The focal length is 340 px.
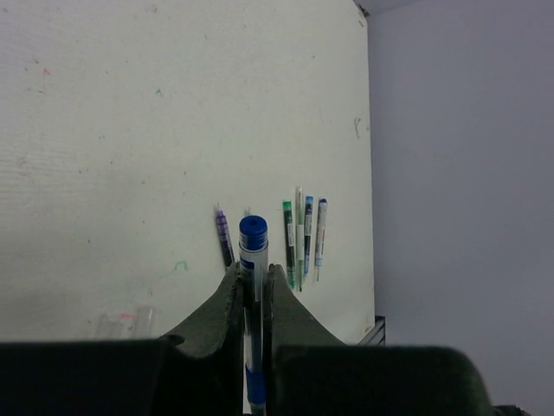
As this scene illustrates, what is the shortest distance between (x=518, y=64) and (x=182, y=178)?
2.351ft

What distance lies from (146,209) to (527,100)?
73.9 centimetres

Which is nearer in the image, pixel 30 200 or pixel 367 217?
pixel 30 200

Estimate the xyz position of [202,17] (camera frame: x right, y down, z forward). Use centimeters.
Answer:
(-7.7, -18.6, 32.3)

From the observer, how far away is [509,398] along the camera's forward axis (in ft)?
2.226

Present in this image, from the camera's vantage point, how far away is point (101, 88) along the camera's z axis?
23.7 centimetres

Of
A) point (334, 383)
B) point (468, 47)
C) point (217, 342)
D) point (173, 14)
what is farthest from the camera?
point (468, 47)

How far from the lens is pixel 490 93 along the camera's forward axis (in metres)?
0.688

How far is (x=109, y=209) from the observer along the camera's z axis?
24.0 centimetres

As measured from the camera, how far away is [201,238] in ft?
1.039

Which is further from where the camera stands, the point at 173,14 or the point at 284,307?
the point at 173,14

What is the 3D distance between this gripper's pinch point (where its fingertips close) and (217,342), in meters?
0.081

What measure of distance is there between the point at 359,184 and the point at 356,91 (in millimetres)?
191

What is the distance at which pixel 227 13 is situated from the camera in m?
0.353

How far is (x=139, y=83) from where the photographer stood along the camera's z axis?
0.263 meters

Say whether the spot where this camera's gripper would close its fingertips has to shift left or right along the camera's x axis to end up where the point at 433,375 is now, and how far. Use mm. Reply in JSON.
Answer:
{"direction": "right", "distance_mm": 22}

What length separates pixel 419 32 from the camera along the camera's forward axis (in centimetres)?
75.8

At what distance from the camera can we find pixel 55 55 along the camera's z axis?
0.694ft

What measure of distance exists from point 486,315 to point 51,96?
810 mm

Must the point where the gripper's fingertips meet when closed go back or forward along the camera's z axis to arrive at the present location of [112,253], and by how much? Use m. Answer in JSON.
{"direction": "forward", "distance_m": 0.094}

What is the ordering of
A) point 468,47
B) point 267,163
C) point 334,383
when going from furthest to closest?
point 468,47
point 267,163
point 334,383

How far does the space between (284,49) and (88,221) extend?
343mm

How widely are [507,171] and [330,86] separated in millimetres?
407

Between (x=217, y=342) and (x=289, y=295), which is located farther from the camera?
(x=289, y=295)

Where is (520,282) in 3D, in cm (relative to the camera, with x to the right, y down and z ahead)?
(47.7, 14.3, 66.8)

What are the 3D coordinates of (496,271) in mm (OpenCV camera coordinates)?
(442, 126, 690)

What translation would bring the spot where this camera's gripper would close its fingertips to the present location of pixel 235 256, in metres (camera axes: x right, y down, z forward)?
(-0.042, 0.025, 0.211)
